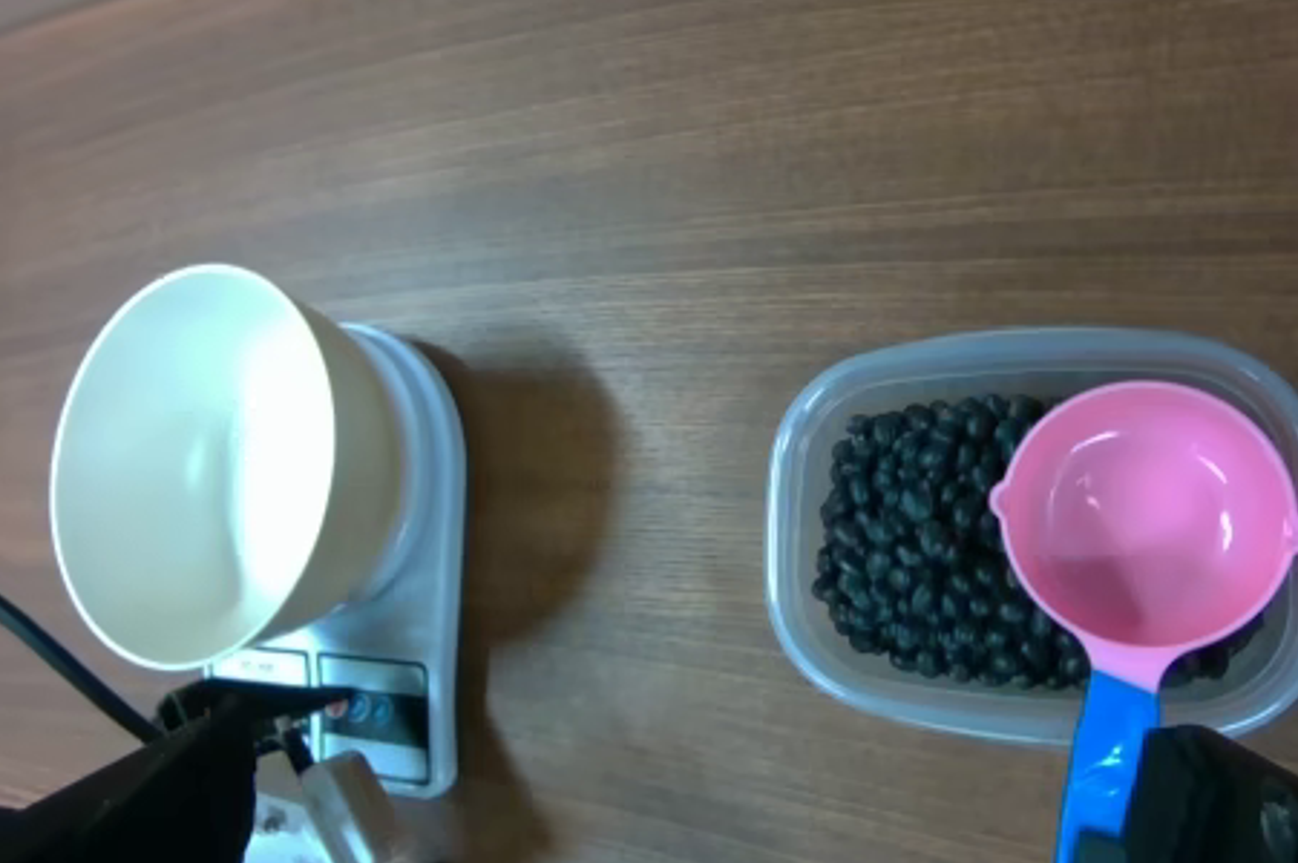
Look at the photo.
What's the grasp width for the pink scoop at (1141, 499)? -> The estimated width of the pink scoop at (1141, 499) is 74 mm.
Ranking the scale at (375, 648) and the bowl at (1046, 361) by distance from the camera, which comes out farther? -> Comparing the scale at (375, 648) with the bowl at (1046, 361), the object at greater depth is the scale.
